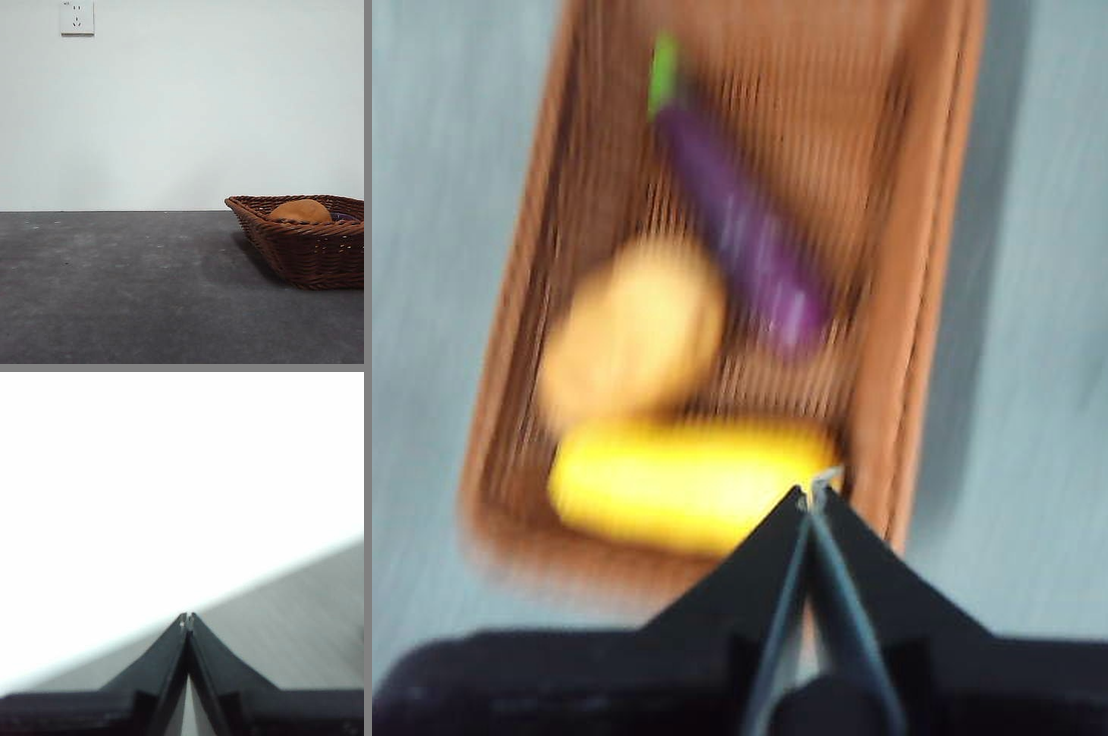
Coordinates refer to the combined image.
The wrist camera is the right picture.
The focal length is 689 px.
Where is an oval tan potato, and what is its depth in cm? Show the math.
Pixel: (633, 330)
Opposite edges: (542, 355), (723, 302)
Size in pixels = sqrt((723 - 542)^2 + (355 - 302)^2) = 189 px
True size: about 8.4 cm
Depth = focal length * true size / size in pixels = 689 * 8.4 / 189 = 30.6 cm
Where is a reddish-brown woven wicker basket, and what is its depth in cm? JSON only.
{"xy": [932, 307], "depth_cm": 28.0}
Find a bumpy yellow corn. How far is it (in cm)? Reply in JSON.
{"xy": [684, 482], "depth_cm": 29.2}
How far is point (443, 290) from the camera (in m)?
0.39
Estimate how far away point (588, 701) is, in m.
0.05
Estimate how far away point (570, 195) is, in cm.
32.5
